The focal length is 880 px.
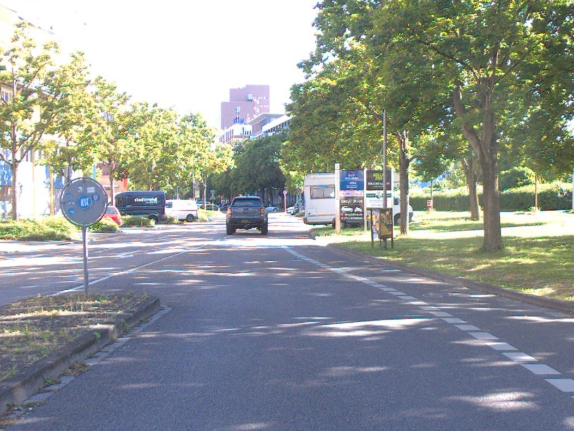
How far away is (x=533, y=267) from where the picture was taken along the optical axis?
745 inches

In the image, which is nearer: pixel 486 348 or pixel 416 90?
pixel 486 348

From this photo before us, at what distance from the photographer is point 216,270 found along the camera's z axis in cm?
2062

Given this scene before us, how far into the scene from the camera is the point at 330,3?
23814 mm

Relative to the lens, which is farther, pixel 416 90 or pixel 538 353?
pixel 416 90

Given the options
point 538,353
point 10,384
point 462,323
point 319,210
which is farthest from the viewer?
point 319,210

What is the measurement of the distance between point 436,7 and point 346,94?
12144 millimetres

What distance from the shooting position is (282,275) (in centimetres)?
1921

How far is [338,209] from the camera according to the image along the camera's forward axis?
41798 millimetres

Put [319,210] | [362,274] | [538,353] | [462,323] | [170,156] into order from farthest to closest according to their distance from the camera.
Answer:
[170,156] > [319,210] > [362,274] > [462,323] > [538,353]

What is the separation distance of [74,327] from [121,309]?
161cm

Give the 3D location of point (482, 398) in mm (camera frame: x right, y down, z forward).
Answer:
(1549, 1384, 6926)

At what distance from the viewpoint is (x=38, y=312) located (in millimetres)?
11050

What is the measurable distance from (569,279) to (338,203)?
84.5 feet

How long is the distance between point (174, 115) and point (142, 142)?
1439cm

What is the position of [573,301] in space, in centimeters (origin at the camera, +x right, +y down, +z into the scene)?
(436, 126, 1315)

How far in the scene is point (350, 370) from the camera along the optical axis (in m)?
8.12

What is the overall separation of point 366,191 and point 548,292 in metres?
26.4

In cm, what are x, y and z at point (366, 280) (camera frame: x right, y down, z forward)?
(160, 125, 1764)

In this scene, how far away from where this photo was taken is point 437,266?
20.5 metres

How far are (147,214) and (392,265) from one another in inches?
1753

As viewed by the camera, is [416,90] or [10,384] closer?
[10,384]

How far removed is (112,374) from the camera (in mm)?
8015
